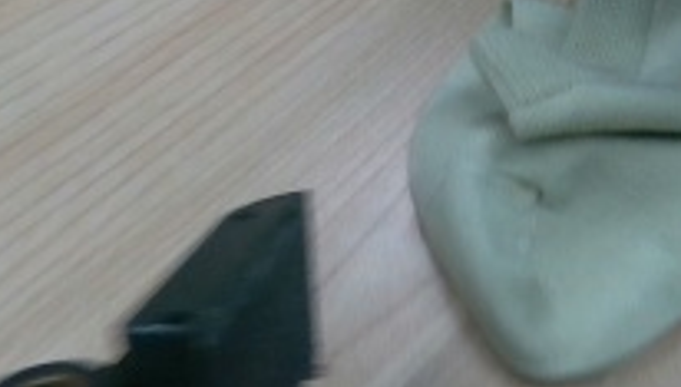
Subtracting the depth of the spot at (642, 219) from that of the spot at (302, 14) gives 48 mm.
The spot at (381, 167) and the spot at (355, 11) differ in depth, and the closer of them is the spot at (381, 167).
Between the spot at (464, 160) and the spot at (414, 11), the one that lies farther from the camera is the spot at (414, 11).
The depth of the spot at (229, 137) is 161 mm.
